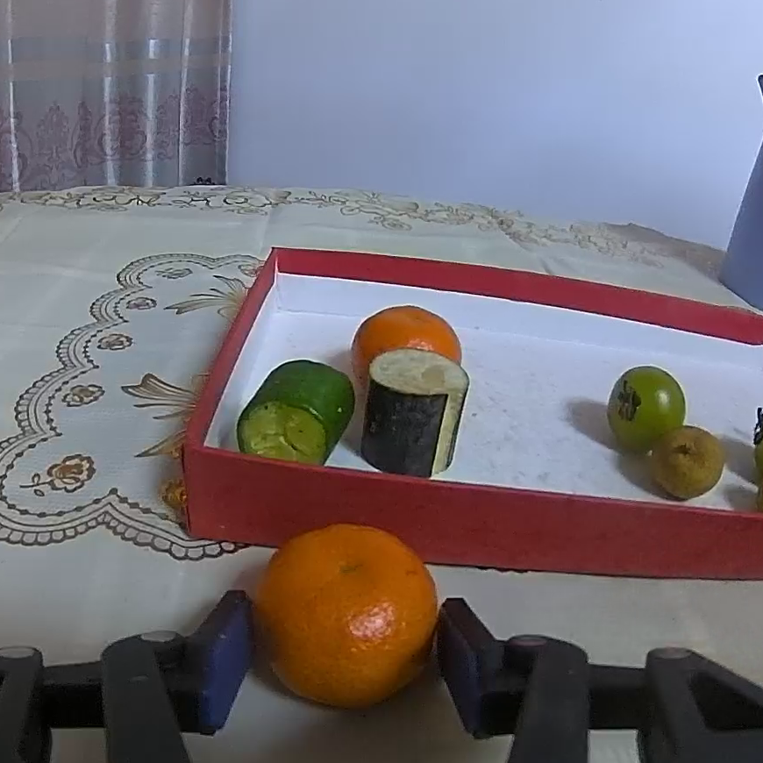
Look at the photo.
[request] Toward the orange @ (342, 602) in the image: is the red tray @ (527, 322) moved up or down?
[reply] down
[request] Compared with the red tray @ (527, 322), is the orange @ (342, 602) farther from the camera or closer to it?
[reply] closer
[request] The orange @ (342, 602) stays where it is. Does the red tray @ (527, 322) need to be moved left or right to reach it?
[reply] left
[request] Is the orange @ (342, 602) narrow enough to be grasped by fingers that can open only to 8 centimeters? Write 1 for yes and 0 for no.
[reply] 1
